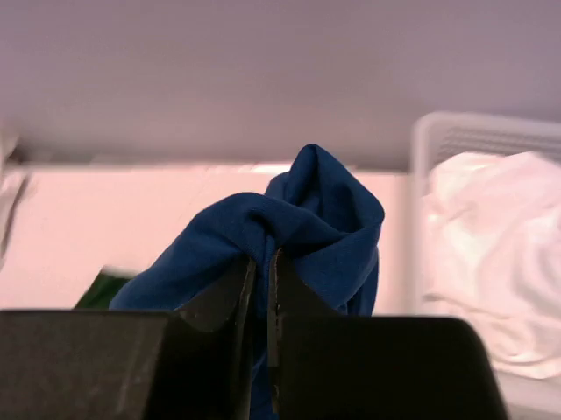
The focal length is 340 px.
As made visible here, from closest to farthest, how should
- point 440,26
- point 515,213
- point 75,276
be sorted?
point 440,26, point 515,213, point 75,276

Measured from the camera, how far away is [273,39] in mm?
379

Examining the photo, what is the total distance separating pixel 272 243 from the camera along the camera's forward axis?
12.1 centimetres

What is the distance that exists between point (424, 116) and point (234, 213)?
426 millimetres

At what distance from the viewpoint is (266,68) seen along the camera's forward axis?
41.3 cm

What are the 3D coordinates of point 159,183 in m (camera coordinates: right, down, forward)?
(-0.201, -0.053, 0.567)

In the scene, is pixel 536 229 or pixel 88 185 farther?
pixel 88 185

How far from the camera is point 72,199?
558 mm

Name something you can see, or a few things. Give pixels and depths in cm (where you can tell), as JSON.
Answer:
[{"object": "basket", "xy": [429, 144], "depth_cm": 47.1}, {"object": "blue shirt", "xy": [316, 211]}]

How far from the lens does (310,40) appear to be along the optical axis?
0.378m

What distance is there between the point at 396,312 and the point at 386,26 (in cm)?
34.0

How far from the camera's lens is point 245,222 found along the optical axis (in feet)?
0.385

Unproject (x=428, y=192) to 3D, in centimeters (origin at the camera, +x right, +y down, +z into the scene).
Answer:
(19.9, -3.1, 46.1)

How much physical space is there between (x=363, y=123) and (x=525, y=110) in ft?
0.691

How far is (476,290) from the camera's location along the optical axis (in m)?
0.401

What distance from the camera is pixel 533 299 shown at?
0.375 meters

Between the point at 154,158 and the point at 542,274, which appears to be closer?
the point at 542,274

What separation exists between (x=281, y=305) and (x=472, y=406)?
56mm
